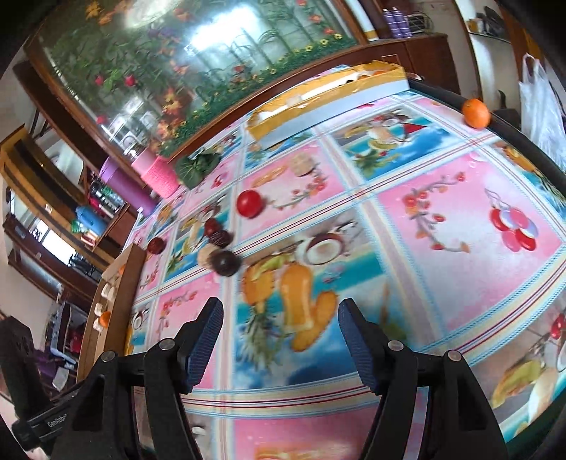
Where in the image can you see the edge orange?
(477, 112)

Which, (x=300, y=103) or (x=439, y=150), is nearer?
(x=439, y=150)

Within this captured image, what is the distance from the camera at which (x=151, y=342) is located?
0.22 meters

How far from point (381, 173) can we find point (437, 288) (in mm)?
123

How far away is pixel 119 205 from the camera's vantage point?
1.49 m

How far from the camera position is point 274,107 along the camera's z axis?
43.2cm

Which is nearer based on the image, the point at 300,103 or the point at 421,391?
the point at 421,391

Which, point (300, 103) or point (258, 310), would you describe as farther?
point (300, 103)

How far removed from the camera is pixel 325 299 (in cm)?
14.3

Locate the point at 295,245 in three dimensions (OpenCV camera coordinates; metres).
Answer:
(0.014, 0.001, 0.190)

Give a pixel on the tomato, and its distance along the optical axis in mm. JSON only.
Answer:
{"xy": [249, 203], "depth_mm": 233}

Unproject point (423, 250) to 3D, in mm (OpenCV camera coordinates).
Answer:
(96, 4, 122)

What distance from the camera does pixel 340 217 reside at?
180 millimetres

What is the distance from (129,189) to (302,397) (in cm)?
64.9

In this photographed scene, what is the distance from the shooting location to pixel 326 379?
108 millimetres

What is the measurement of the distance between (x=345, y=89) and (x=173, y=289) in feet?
1.25

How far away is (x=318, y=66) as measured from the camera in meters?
0.93

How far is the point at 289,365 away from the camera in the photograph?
126 millimetres
